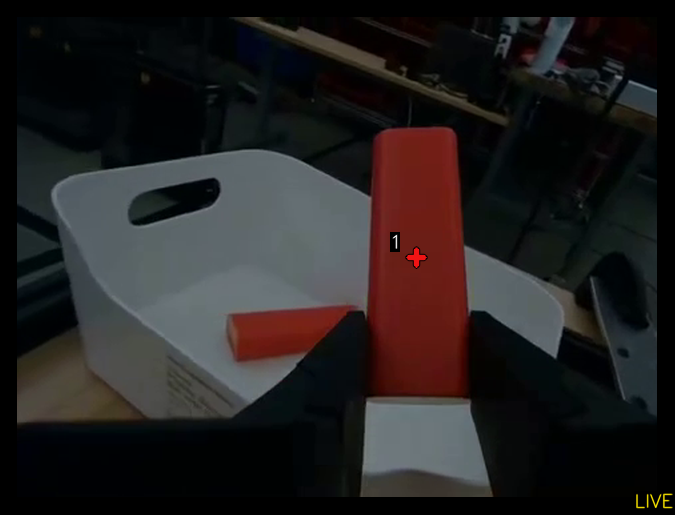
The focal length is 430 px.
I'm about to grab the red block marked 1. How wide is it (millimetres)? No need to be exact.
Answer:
24
